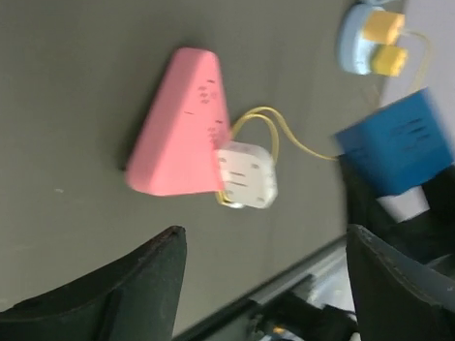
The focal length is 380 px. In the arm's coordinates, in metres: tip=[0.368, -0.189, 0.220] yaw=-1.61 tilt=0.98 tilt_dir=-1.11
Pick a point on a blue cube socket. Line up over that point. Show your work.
Blue cube socket: pixel (398, 148)
Spot straight below the gripper: (33, 135)
Gap right in the picture ≈ 0.153 m
Gap up in the picture ≈ -0.011 m
Picture right, in the arm's axes = (cos(yaw), sin(yaw)) = (cos(-1.61), sin(-1.61)) = (-0.039, -0.999)
Picture up, in the arm's axes = (-sin(yaw), cos(yaw)) = (0.999, -0.039)
Move = gap right · picture right + gap up · picture up = 0.153 · (-0.039, -0.999) + (-0.011) · (0.999, -0.039) = (-0.017, -0.152) m
Target = tip + move = (0.368, -0.189) + (-0.017, -0.152) = (0.351, -0.341) m
Distance to move = √((-0.017)² + (-0.152)²) = 0.153 m
Already lined up (within 0.02 m)? 0.153 ≥ 0.02, so no
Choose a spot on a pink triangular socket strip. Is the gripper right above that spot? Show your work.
Pink triangular socket strip: pixel (172, 161)
Spot straight below the gripper: (33, 135)
Gap right in the picture ≈ 0.087 m
Gap up in the picture ≈ -0.039 m
Picture right, in the arm's axes = (cos(yaw), sin(yaw)) = (cos(-1.61), sin(-1.61)) = (-0.039, -0.999)
Picture up, in the arm's axes = (-sin(yaw), cos(yaw)) = (0.999, -0.039)
Move = gap right · picture right + gap up · picture up = 0.087 · (-0.039, -0.999) + (-0.039) · (0.999, -0.039) = (-0.042, -0.085) m
Target = tip + move = (0.368, -0.189) + (-0.042, -0.085) = (0.326, -0.274) m
Distance to move = √((-0.042)² + (-0.085)²) = 0.095 m
Lined up (within 0.02 m)? 0.095 ≥ 0.02, so no
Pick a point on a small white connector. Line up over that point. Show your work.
Small white connector: pixel (245, 165)
Spot straight below the gripper: (33, 135)
Gap right in the picture ≈ 0.148 m
Gap up in the picture ≈ -0.057 m
Picture right, in the arm's axes = (cos(yaw), sin(yaw)) = (cos(-1.61), sin(-1.61)) = (-0.039, -0.999)
Picture up, in the arm's axes = (-sin(yaw), cos(yaw)) = (0.999, -0.039)
Move = gap right · picture right + gap up · picture up = 0.148 · (-0.039, -0.999) + (-0.057) · (0.999, -0.039) = (-0.063, -0.146) m
Target = tip + move = (0.368, -0.189) + (-0.063, -0.146) = (0.305, -0.335) m
Distance to move = √((-0.063)² + (-0.146)²) = 0.159 m
Already lined up (within 0.02 m)? 0.159 ≥ 0.02, so no
